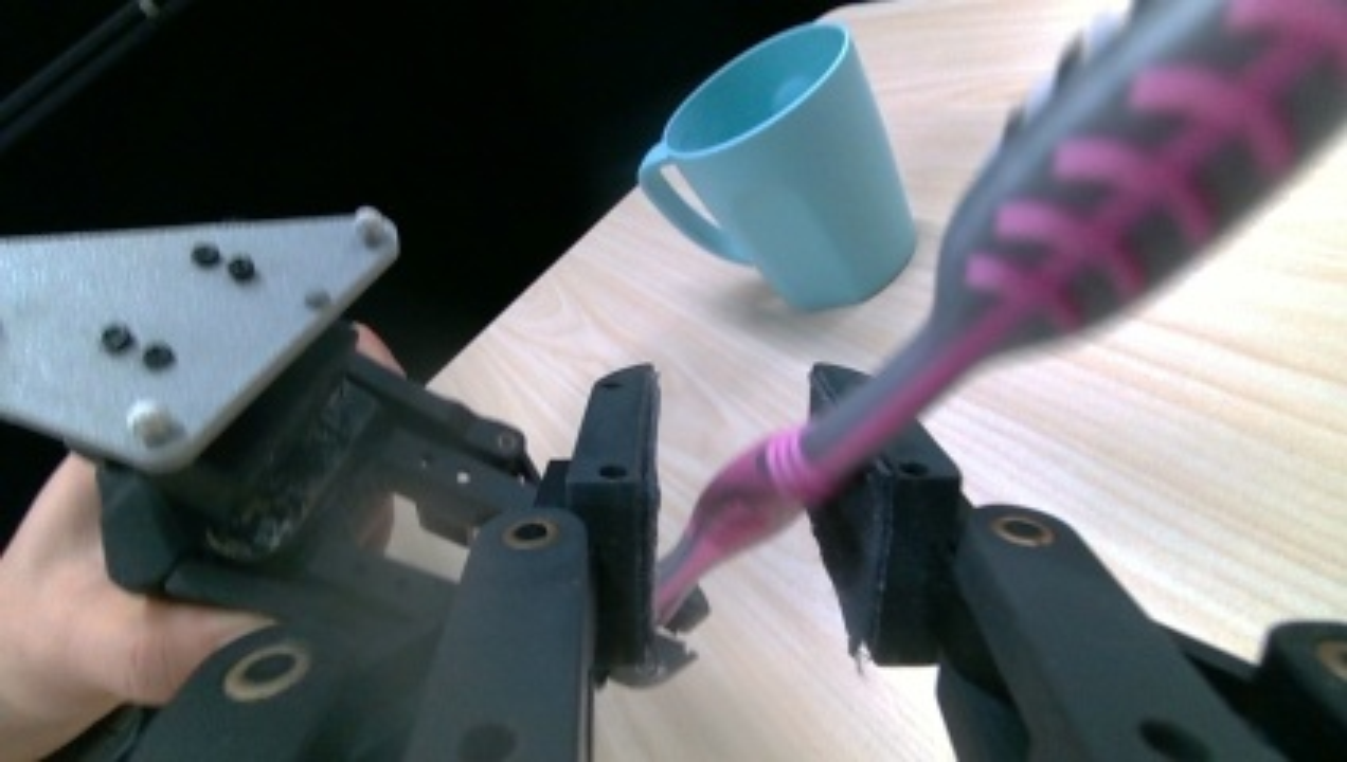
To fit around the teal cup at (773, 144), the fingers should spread 11cm.
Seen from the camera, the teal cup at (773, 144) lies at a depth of 26cm.
